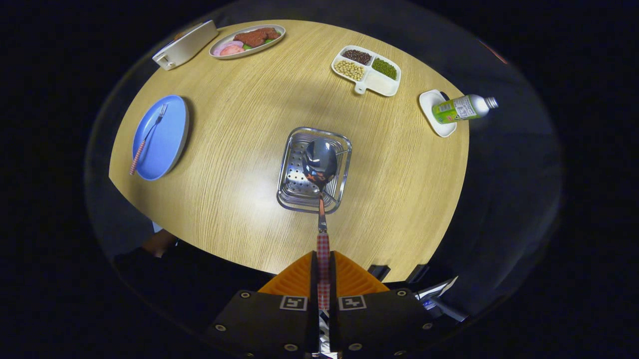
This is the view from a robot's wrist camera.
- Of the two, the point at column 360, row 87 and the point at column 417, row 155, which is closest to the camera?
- the point at column 360, row 87
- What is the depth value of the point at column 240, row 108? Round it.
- ~24 centimetres
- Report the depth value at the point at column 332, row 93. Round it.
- ~26 centimetres
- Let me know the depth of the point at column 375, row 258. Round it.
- ~32 centimetres
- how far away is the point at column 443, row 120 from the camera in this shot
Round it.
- ~28 centimetres
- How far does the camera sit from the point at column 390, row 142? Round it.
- ~29 centimetres
